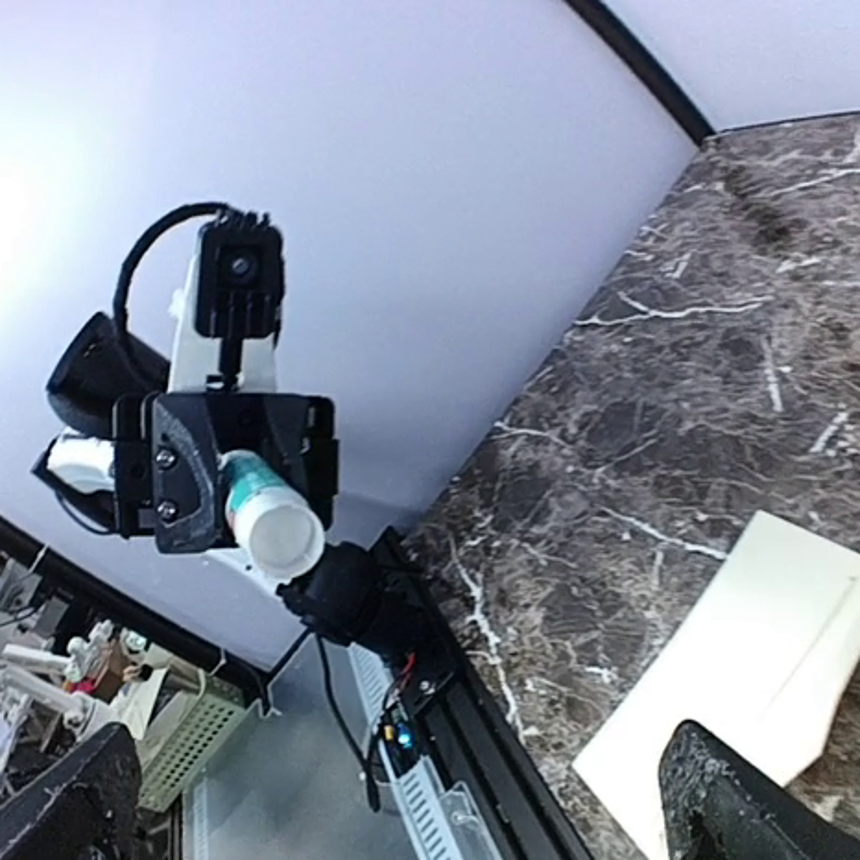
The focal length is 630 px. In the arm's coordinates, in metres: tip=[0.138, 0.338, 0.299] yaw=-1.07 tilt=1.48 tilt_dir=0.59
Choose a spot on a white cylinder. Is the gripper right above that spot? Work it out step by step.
White cylinder: pixel (274, 521)
Where the gripper would land: below the picture
Error right in the picture ≈ -0.031 m
Error up in the picture ≈ 0.076 m
Picture right, in the arm's axes = (cos(yaw), sin(yaw)) = (cos(-1.07), sin(-1.07)) = (0.480, -0.877)
Picture up, in the arm's axes = (-sin(yaw), cos(yaw)) = (0.877, 0.480)
Move = error right × picture right + error up × picture up = -0.031 × (0.480, -0.877) + 0.076 × (0.877, 0.480) = (0.052, 0.064) m
New position = tip + move = (0.138, 0.338) + (0.052, 0.064) = (0.190, 0.402) m
Distance to move = √(0.052² + 0.064²) = 0.082 m
Lined up (within 0.02 m)? 0.082 ≥ 0.02, so no
